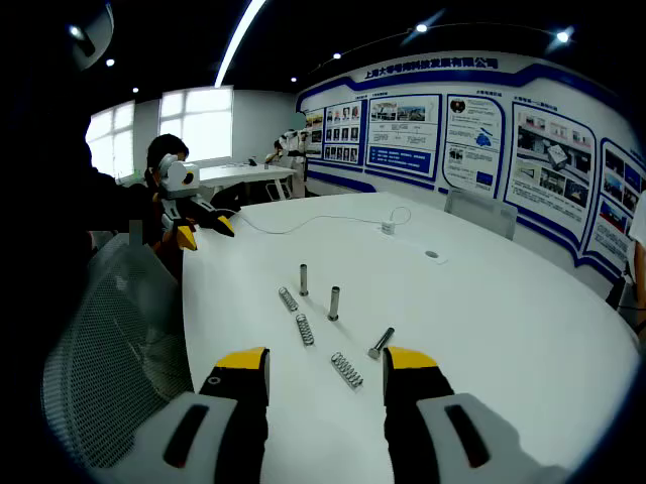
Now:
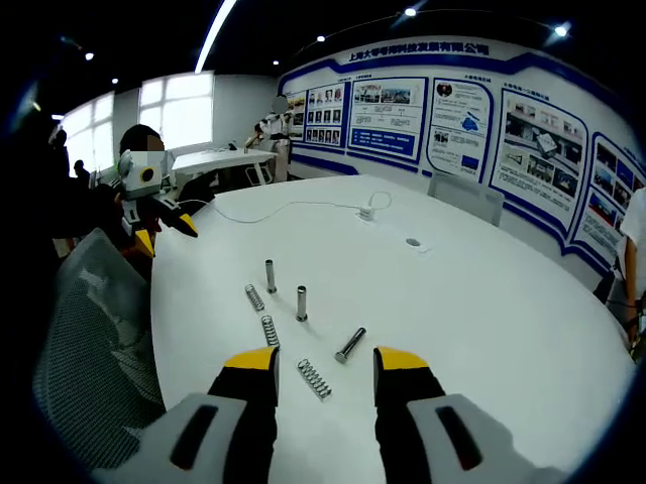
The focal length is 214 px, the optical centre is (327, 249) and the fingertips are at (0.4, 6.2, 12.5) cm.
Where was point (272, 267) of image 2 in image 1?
[305, 272]
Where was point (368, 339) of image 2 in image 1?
[394, 338]
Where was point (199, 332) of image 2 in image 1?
[233, 329]
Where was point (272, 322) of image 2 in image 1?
[306, 320]
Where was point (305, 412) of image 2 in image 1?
[334, 402]
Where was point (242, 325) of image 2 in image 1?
[276, 323]
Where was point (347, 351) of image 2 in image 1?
[378, 347]
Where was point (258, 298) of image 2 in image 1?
[292, 300]
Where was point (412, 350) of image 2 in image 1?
[423, 350]
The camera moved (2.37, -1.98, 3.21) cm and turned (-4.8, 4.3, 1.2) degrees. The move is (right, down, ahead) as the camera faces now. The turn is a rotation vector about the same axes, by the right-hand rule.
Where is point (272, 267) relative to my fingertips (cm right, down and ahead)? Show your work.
Same point in image 1: (305, 272)
Lens distortion: too large to triangulate
Depth ≈ 31.5 cm
Right of the camera ≈ -8.4 cm
Down from the camera ≈ 2.7 cm
Offset = (right, down, depth) - fingertips = (-8.4, 2.7, 31.5) - (0.4, 6.2, 12.5) = (-8.8, -3.5, 19.0) cm
Is that point where the fingertips would close? no
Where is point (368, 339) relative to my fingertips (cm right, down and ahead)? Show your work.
Same point in image 1: (394, 338)
Lens distortion: small
Without the rotation = (394, 338) rotated by (4.8, -4.3, -1.2) degrees = (377, 315)
Parallax in y = 315 - 339 = -24 px
Pixels from centre = 315 - 249 = 66 px
Depth = (focal length * move down - pixels from centre * move ahead) / parallax = (214 * (-1.98) - 66 * 3.21) / (-24) = (-423.72 - 211.86) / (-24) = -635.58 / (-24) = 26.5 cm
Right of the camera ≈ 5.6 cm
Down from the camera ≈ 12.1 cm
Offset = (right, down, depth) - fingertips = (5.6, 12.1, 26.5) - (0.4, 6.2, 12.5) = (5.2, 5.9, 14.0) cm
Is that point where the fingertips would close? no
